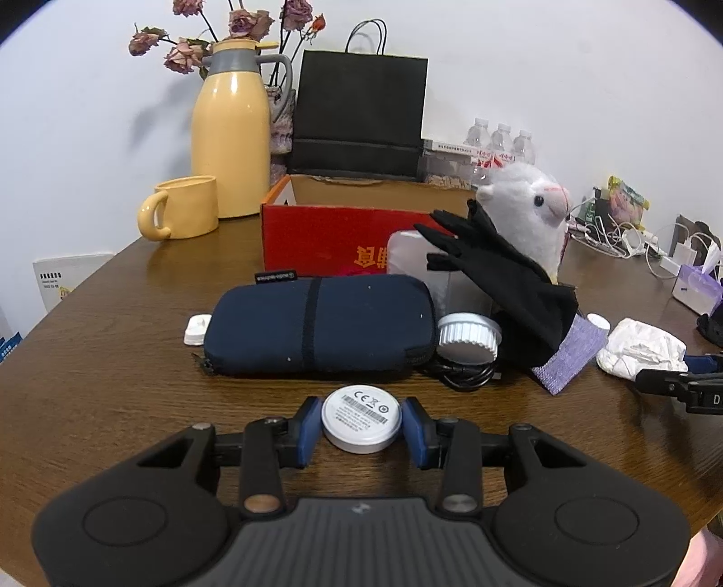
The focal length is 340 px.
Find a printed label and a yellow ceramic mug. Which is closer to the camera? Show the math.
Printed label: at (362, 419), depth ≈ 14.4 cm
Yellow ceramic mug: at (185, 208), depth ≈ 38.6 cm
Comparison: 14.4 < 38.6
Closer to the camera: printed label
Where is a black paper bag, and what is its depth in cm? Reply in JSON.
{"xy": [357, 109], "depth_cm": 55.9}
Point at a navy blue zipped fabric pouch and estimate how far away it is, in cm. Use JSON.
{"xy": [316, 323], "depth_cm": 18.4}
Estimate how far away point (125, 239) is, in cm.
75.0
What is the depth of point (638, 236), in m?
0.641
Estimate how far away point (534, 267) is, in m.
0.192
